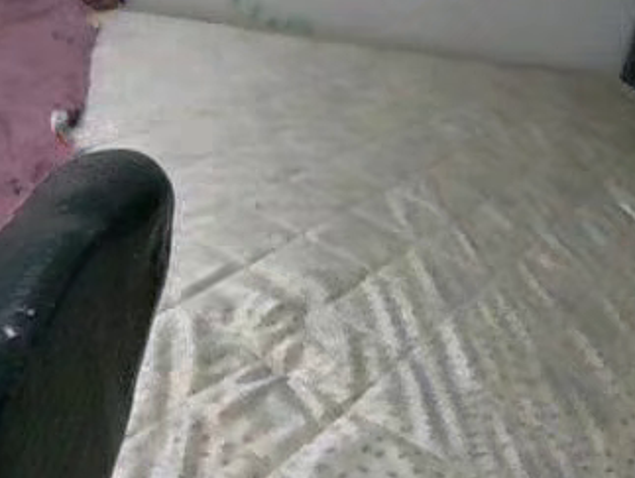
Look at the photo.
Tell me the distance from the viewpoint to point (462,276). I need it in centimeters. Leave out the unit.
87.6
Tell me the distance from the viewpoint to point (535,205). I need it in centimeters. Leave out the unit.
107.2
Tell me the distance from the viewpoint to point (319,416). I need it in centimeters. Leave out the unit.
66.1
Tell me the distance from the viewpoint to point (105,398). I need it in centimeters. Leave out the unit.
8.5
